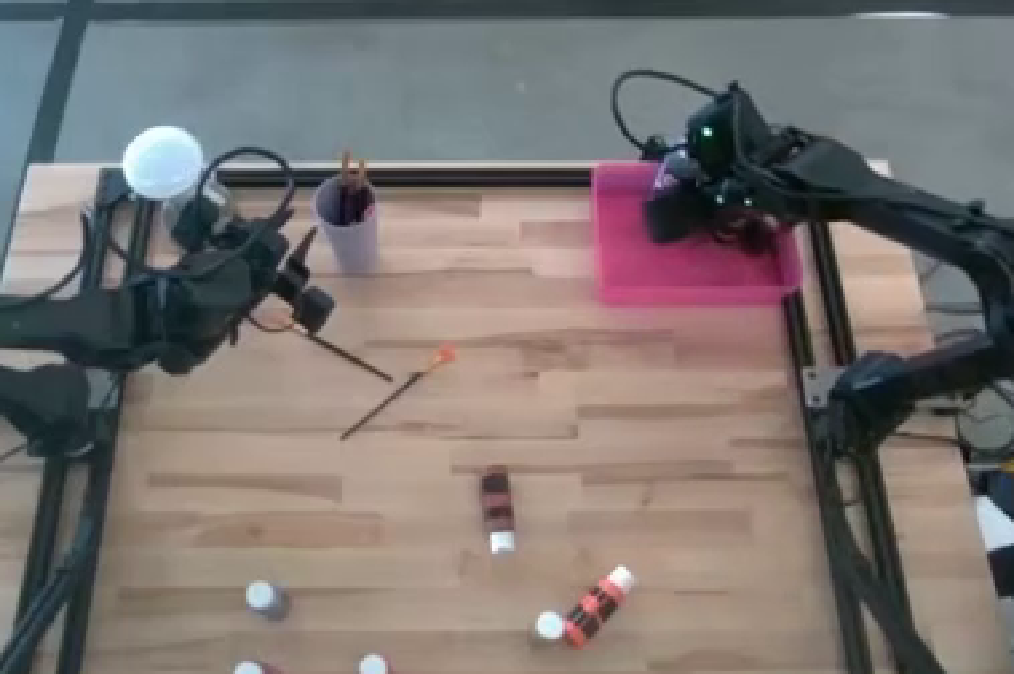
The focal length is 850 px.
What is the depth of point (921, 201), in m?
0.733
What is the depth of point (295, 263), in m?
0.886
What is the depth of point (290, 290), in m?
0.892
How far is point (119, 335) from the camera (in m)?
0.778
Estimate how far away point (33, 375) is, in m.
0.898
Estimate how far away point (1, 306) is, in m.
0.743
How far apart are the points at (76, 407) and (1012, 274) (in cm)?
88.8
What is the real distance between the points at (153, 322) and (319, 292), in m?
0.169
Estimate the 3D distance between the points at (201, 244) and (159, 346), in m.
0.157
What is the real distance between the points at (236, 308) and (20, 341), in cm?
19.5
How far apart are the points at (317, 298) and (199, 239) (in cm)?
14.1
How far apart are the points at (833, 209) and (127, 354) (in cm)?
66.2
